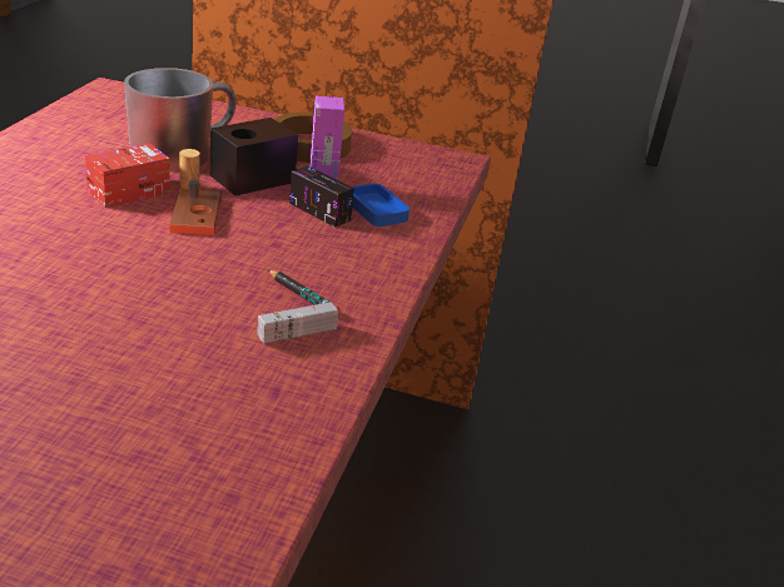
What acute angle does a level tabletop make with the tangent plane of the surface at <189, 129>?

87 degrees

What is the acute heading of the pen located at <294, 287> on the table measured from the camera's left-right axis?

42 degrees

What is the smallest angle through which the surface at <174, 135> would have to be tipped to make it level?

87 degrees

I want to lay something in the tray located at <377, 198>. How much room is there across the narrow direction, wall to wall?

3.6 cm

